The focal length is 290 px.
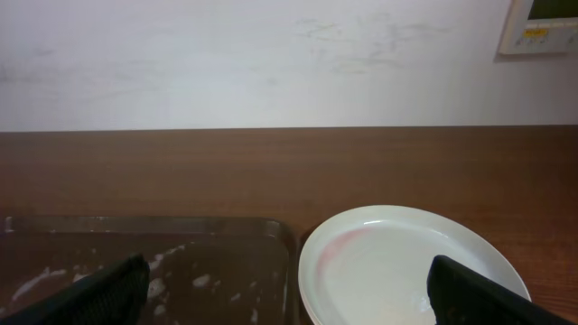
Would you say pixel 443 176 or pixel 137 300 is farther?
pixel 443 176

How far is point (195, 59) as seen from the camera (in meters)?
0.581

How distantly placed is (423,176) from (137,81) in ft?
1.897

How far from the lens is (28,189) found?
46.7 cm

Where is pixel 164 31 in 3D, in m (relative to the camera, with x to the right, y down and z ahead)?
(-0.232, -0.249, 0.557)

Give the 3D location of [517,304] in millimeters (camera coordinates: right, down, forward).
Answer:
(50, 31, 62)

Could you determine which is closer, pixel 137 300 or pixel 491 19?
pixel 137 300

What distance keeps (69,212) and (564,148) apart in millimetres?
803

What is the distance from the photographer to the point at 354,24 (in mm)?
534

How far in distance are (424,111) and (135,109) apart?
0.620 meters

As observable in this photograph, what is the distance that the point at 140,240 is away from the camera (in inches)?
13.70

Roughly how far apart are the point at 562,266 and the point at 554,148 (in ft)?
1.041

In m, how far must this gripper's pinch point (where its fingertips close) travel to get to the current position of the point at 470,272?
0.053

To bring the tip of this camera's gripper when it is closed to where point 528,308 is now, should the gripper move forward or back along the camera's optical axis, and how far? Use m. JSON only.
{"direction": "back", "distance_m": 0.034}

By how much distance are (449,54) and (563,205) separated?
0.315 metres

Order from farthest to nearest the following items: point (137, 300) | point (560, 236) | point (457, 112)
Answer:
1. point (457, 112)
2. point (560, 236)
3. point (137, 300)

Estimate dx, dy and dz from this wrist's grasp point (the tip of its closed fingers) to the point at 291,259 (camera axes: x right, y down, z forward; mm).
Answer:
(5, 70, 219)

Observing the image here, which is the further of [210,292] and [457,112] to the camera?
[457,112]

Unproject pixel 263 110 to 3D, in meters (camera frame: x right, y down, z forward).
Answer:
(-0.049, -0.108, 0.626)

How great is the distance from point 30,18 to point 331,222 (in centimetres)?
68.4

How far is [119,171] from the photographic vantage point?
50.5 cm

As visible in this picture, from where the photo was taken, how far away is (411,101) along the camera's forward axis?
0.597m

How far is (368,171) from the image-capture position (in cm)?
47.1

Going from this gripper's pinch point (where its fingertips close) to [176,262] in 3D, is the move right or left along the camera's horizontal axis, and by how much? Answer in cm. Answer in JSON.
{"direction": "left", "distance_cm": 11.9}

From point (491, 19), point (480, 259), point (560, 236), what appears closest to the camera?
point (480, 259)

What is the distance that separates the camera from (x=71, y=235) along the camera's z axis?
1.185 feet

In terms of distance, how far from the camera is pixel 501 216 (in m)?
0.365
